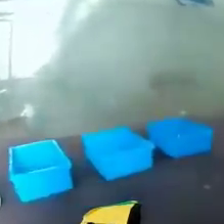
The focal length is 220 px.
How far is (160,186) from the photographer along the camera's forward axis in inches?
15.16

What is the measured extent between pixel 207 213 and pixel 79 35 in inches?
25.01

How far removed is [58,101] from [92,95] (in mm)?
120

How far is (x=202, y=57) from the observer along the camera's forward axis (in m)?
0.861

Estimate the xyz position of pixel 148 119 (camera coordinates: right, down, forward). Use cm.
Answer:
(14.3, 2.8, 83.4)

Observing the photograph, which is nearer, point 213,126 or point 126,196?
point 126,196

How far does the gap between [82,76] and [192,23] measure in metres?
0.502

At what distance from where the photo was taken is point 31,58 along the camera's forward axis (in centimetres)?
66.3

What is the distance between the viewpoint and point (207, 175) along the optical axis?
394mm

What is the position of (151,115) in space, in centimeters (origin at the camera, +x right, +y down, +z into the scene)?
(15.6, 1.6, 83.7)

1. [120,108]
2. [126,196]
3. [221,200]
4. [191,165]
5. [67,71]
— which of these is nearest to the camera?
[221,200]

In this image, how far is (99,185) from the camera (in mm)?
418

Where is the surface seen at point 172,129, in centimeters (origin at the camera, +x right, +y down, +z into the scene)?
(17.8, 5.2, 62.2)

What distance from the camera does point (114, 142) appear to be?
56.2 cm

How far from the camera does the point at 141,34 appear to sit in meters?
0.760

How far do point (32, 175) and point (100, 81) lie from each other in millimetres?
460

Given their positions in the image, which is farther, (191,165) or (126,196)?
(191,165)

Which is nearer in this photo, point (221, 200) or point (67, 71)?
point (221, 200)

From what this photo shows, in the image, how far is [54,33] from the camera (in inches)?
26.36

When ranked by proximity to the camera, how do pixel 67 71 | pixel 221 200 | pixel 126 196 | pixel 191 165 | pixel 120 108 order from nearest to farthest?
pixel 221 200 → pixel 126 196 → pixel 191 165 → pixel 67 71 → pixel 120 108

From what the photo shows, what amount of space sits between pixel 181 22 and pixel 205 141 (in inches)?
21.25

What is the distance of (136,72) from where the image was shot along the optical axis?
2.575 feet

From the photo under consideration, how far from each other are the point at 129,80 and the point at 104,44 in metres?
0.158
